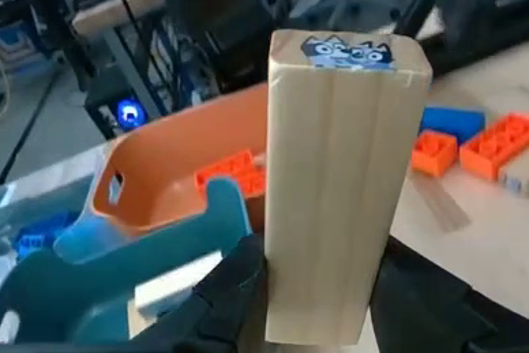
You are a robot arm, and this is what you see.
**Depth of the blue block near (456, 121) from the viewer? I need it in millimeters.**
about 401mm

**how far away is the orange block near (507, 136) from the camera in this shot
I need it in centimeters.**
about 37.2cm

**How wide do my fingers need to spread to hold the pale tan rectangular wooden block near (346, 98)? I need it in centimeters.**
about 2.3cm

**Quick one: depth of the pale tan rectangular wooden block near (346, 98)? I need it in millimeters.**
about 66mm

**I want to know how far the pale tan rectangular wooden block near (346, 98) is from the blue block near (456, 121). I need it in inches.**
about 14.6in

